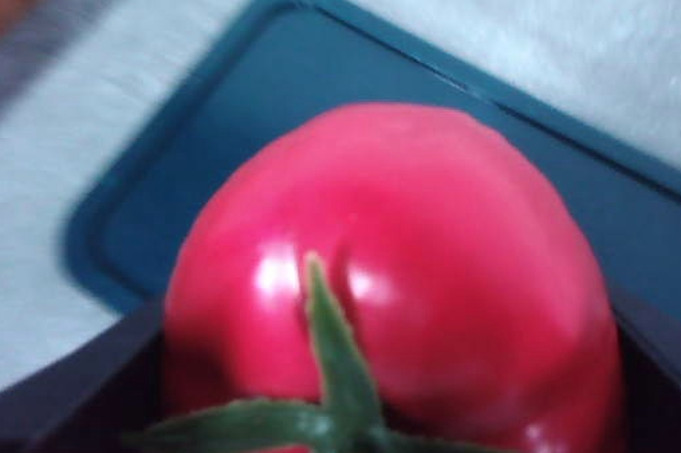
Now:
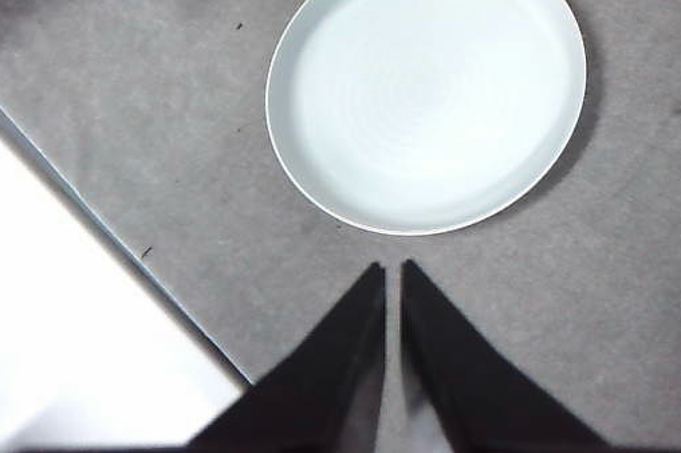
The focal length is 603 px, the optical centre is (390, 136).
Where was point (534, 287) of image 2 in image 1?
out of view
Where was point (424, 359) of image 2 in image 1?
on the gripper
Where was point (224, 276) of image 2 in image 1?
out of view
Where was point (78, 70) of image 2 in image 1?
out of view
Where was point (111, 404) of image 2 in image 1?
out of view
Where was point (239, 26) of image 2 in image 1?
out of view
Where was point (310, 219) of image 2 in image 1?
out of view
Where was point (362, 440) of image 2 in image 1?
on the gripper
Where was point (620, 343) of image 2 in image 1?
out of view
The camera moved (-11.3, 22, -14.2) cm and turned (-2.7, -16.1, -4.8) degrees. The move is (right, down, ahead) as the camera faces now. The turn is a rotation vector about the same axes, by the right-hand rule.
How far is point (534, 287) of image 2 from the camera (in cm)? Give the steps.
Same point in image 1: out of view, so can't triangulate
Depth ≈ 30.8 cm
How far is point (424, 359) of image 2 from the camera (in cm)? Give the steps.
Same point in image 1: it moves with the camera, so can't triangulate
Depth ≈ 8.8 cm
